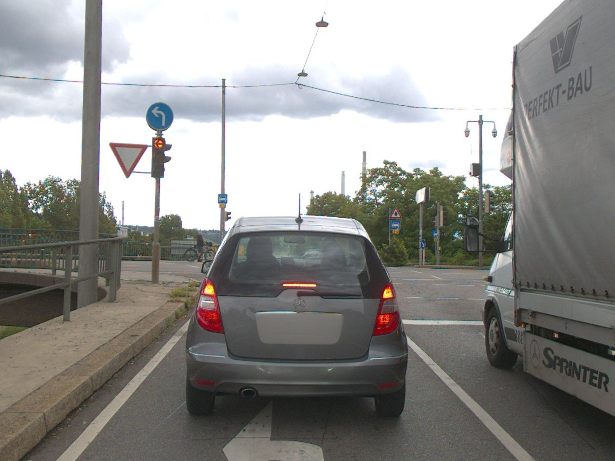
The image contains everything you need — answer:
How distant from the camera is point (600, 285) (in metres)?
4.72

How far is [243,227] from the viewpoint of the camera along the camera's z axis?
529 cm

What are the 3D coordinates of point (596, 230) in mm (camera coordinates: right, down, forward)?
(1975, -1, 4672)

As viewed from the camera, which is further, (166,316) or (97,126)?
(97,126)

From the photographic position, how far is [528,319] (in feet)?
20.5

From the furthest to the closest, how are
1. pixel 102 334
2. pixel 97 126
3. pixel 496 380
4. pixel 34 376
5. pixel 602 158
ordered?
pixel 97 126 → pixel 102 334 → pixel 496 380 → pixel 34 376 → pixel 602 158

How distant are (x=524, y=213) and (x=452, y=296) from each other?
32.1 feet

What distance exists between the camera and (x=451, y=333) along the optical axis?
9934mm

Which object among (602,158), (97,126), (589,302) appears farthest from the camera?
(97,126)

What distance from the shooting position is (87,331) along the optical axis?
27.0 ft

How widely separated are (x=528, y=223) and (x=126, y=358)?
13.7ft

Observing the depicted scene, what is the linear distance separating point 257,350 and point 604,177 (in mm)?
2676

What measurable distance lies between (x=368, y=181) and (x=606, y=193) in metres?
68.7

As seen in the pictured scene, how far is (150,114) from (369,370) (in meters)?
11.5

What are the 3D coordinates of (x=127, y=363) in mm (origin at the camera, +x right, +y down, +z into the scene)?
(-1841, 1290, 6975)

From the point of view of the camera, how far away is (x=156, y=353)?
26.2ft

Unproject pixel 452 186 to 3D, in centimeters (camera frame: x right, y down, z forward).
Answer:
(1225, -351, 5790)

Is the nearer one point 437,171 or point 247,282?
point 247,282

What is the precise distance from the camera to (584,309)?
502cm

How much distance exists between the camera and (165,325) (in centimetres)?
941

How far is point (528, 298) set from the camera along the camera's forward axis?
20.3 feet

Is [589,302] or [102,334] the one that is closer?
[589,302]

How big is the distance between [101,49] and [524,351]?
8461mm
